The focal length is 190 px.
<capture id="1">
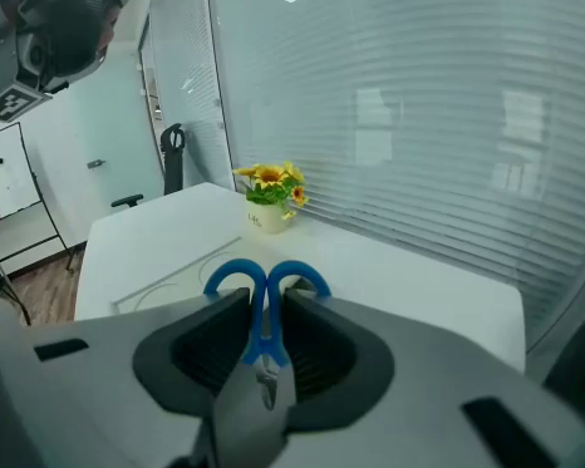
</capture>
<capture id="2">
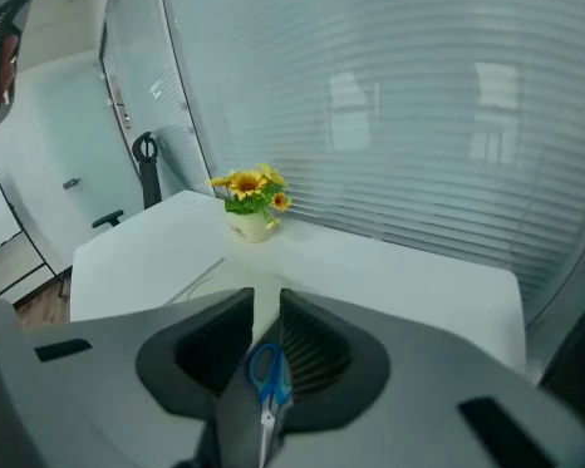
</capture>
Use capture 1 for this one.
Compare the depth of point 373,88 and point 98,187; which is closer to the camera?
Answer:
point 373,88
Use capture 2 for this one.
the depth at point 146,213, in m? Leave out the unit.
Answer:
0.665
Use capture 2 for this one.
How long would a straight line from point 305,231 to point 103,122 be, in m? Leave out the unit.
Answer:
2.429
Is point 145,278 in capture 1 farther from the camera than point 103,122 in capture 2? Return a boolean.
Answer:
False
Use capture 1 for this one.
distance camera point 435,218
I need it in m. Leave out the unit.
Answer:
0.330
